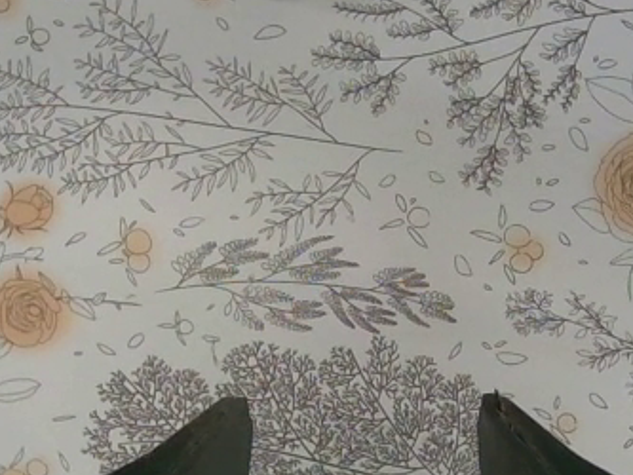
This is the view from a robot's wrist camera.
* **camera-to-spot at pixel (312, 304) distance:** 11 in.
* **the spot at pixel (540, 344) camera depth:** 11 in.
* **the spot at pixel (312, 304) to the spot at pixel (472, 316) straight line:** 2 in.
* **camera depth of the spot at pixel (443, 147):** 11 in.
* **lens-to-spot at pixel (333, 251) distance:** 11 in.
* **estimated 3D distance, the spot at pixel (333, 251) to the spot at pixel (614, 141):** 4 in.
